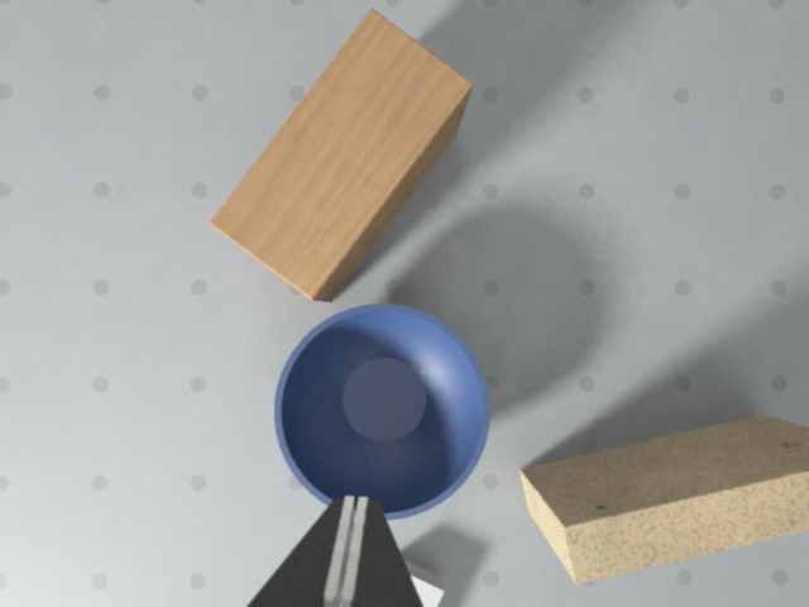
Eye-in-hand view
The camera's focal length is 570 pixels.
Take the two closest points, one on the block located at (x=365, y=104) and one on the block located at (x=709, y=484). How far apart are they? 13.2 centimetres
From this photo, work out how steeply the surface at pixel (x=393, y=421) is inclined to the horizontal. 0°
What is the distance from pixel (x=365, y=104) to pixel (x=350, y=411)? 15.3 centimetres
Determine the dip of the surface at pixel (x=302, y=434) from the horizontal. 60°
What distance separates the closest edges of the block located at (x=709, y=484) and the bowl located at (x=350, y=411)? 3.1 centimetres
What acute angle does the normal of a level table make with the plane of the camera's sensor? 89°
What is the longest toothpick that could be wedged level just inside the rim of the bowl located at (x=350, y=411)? 9.3 centimetres
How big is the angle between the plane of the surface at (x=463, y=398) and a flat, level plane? 54°
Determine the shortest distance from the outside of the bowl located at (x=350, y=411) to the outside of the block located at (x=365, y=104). 0.8 centimetres
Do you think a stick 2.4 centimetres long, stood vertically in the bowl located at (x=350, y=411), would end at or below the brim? yes
